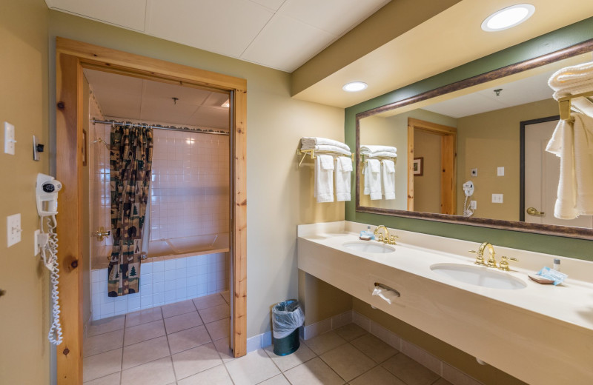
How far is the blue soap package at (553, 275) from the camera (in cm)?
116.2
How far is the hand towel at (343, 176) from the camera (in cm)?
222.9
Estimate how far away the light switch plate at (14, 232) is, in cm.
97.0
